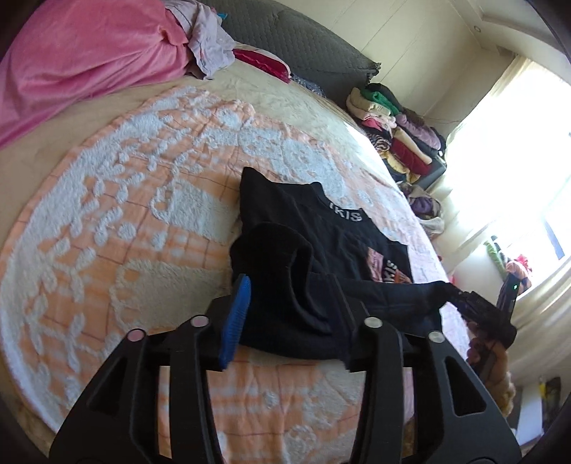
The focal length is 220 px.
distance from camera to the spot at [139, 293]?
Answer:
154 millimeters
What depth does the camera see the spot at [365, 58] at?
Answer:
1587 millimeters
Which lies at a shorter distance from the camera: the spot at [423, 221] or the spot at [104, 183]?
Answer:
The spot at [104, 183]
Please tell me the depth of the spot at [405, 177] as seen from the camera.
Answer:
1761 millimeters
How long would a straight line from the spot at [388, 278] to the spot at [423, 221] be?
Answer:
1437 millimeters
For the log: distance between the spot at [243, 219] and the spot at [139, 293]?
Answer:
148 millimeters
If you stretched a string from the spot at [405, 177] straight to the spot at [365, 58], how long would it be?
Answer:
1272 millimeters
I need the depth offset of the spot at [388, 278] relative to the spot at [243, 219], please.
Answer:
101 millimeters
